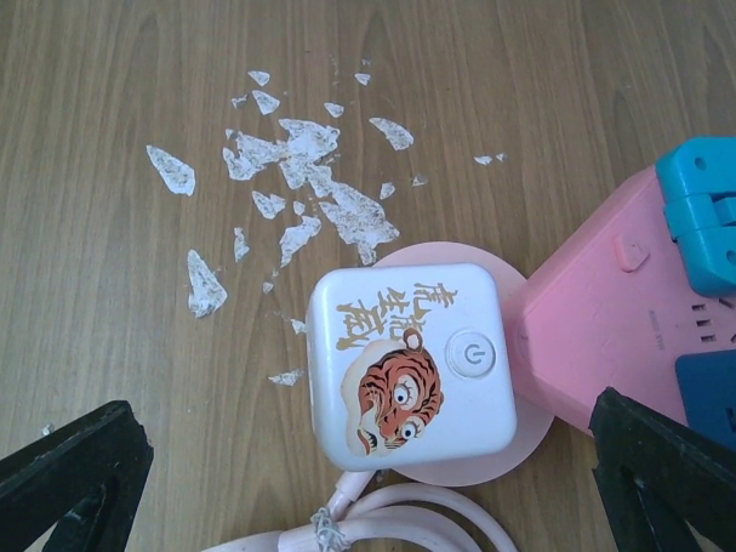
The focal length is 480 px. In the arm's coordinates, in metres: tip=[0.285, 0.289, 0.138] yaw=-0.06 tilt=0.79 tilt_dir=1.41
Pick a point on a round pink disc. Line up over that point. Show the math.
Round pink disc: at (479, 470)
Spot straight below the gripper: (357, 425)
Gap right in the picture ≈ 0.053 m
Gap up in the picture ≈ -0.017 m
Picture right, in the arm's axes = (cos(yaw), sin(yaw)) = (cos(-0.06), sin(-0.06)) = (0.998, -0.060)
Picture up, in the arm's axes = (-sin(yaw), cos(yaw)) = (0.060, 0.998)
Move = gap right * picture right + gap up * picture up = 0.053 * (0.998, -0.060) + (-0.017) * (0.060, 0.998) = (0.052, -0.020) m
Target = tip + move = (0.285, 0.289) + (0.052, -0.020) = (0.337, 0.269) m
Length of the move = sqrt(0.052^2 + (-0.020)^2) = 0.056 m
Already lined up (within 0.02 m)? 0.056 >= 0.02, so no
